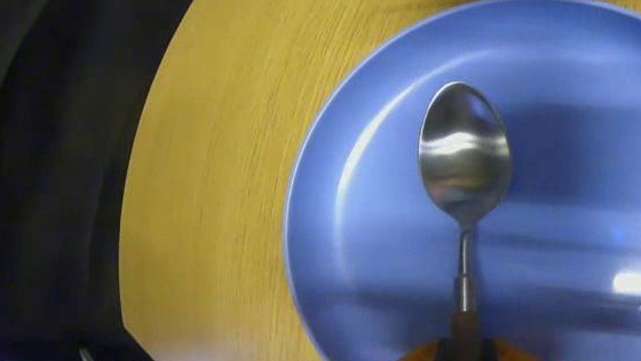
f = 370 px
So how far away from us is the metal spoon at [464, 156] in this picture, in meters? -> Estimated at 0.143 meters.
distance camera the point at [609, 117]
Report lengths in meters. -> I'd estimate 0.113 meters.
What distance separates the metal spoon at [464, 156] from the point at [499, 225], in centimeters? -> ~3.6 centimeters
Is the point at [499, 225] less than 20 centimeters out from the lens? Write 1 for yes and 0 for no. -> 1
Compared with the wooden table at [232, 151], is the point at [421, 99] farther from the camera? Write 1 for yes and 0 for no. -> 0
